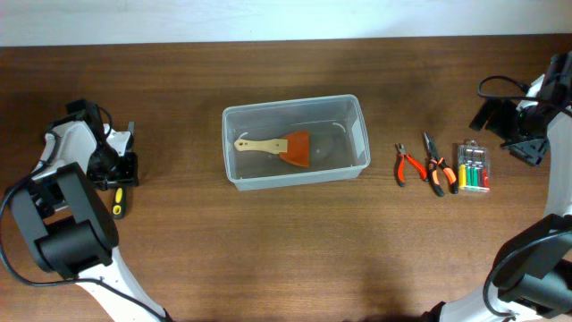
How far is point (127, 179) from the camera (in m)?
0.85
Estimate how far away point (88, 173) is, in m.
0.86
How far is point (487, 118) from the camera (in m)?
0.74
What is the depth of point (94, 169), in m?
0.81
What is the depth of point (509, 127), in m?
0.71
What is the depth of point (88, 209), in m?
0.52
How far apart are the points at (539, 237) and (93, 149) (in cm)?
65.4
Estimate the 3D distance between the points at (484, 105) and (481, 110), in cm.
1.1
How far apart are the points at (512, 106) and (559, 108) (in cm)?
18.2
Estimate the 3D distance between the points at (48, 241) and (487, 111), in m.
0.73
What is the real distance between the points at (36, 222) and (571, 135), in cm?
68.3
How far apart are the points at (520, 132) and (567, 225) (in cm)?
28.7
